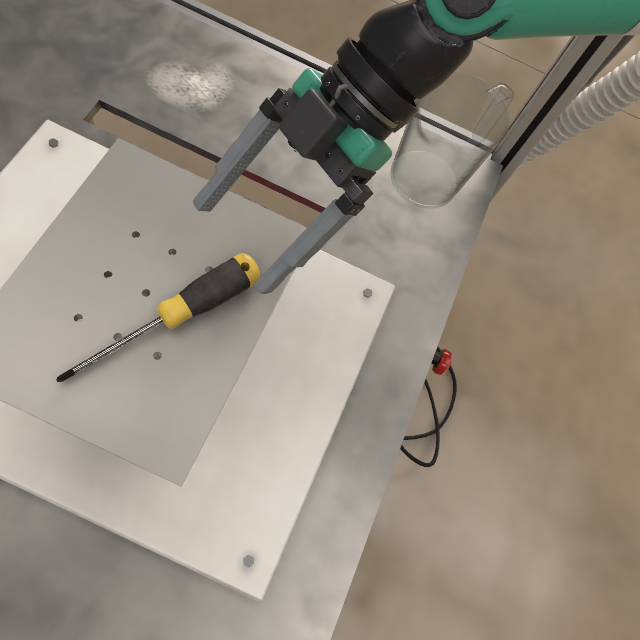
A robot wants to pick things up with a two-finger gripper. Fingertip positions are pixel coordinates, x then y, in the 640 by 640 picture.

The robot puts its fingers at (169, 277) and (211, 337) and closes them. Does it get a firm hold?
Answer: Yes

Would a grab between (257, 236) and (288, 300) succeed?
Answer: No

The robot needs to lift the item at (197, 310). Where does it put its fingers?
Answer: [[149, 304], [175, 342]]

